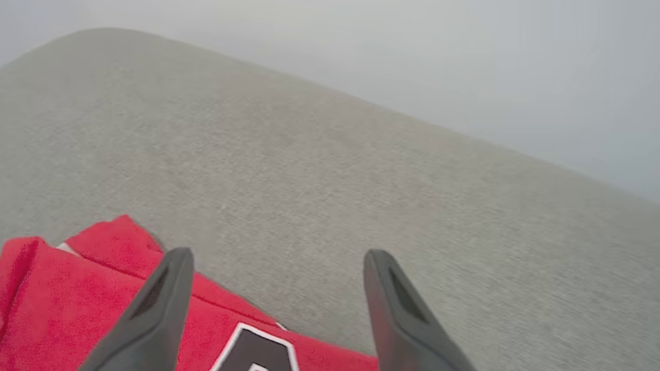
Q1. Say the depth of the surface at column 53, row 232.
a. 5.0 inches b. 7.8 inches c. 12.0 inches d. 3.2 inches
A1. c. 12.0 inches

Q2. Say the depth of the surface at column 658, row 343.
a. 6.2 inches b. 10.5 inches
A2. b. 10.5 inches

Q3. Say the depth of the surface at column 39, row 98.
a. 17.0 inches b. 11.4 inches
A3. a. 17.0 inches

